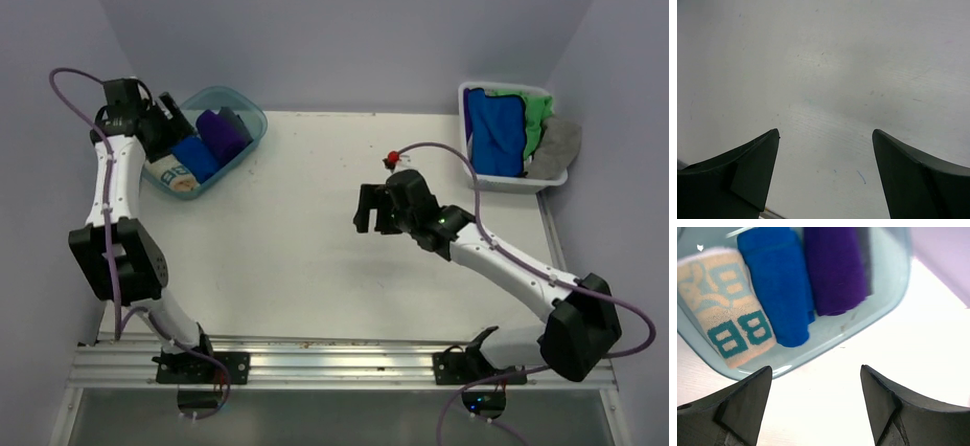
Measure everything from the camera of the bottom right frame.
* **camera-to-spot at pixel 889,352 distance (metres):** 0.43
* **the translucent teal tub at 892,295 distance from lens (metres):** 0.40
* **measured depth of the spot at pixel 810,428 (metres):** 0.37
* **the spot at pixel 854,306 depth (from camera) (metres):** 0.30
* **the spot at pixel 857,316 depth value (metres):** 0.37
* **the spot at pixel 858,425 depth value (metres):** 0.42
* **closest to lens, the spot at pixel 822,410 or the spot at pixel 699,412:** spot at pixel 699,412
